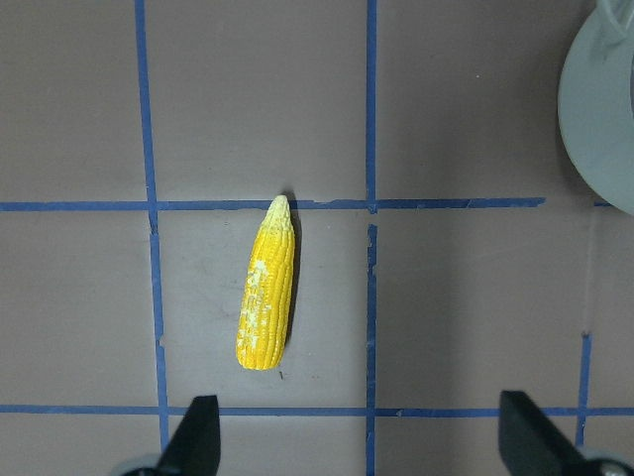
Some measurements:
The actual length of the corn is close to eighteen centimetres.
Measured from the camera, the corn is forty-seven centimetres away.
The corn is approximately five centimetres in width.
